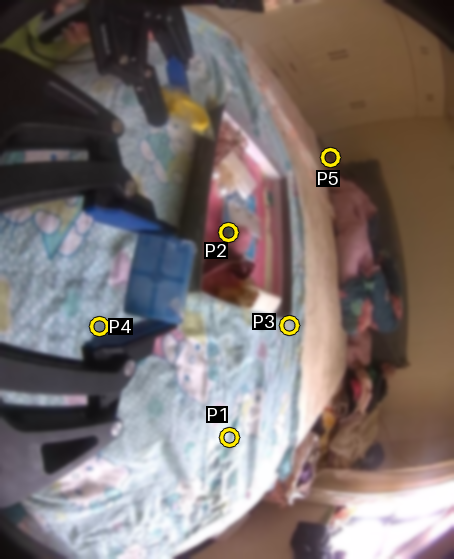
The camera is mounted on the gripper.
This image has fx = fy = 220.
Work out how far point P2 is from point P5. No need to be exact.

273 centimetres

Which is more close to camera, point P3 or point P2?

point P2

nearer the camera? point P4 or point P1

point P4

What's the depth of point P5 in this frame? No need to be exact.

215 centimetres

